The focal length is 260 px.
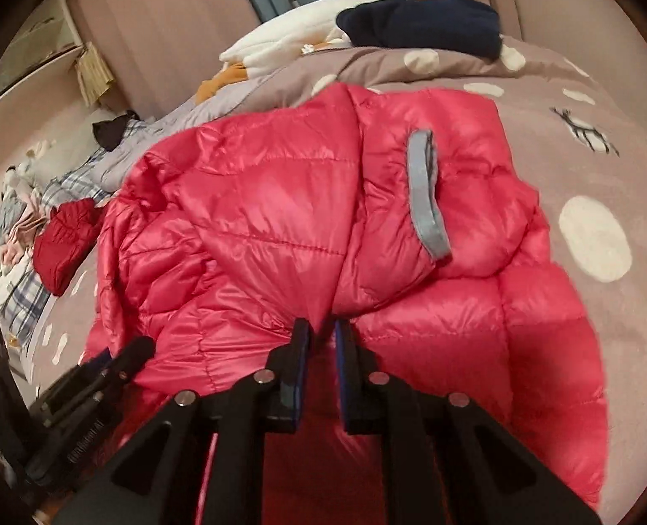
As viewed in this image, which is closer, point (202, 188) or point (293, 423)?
point (293, 423)

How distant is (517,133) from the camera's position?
0.174 m

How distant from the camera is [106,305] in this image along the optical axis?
12.8cm

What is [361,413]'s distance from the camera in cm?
6.5

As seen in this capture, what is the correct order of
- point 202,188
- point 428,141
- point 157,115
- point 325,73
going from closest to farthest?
point 428,141 → point 202,188 → point 325,73 → point 157,115

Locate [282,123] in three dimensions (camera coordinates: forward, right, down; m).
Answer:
(0.147, -0.026, -0.089)

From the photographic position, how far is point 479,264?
100mm

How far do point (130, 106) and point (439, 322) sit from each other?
1863 mm

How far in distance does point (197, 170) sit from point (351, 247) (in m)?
0.119

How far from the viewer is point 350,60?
33.3 centimetres

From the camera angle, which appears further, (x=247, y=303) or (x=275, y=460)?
(x=247, y=303)

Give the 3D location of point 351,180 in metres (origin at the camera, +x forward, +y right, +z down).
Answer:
(0.119, 0.013, -0.039)

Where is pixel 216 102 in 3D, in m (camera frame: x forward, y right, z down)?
(0.438, -0.229, -0.339)

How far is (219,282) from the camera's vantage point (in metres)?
0.137

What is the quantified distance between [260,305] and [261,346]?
20mm

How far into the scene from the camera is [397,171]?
0.122 metres

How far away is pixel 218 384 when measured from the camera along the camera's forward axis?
109 mm

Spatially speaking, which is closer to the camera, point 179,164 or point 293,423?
point 293,423

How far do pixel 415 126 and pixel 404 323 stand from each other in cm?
11.7

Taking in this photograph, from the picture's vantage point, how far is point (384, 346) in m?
0.106

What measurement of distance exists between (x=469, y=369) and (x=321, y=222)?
9.2cm

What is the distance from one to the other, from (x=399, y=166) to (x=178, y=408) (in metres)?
0.139

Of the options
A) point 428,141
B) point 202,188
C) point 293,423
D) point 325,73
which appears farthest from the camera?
point 325,73
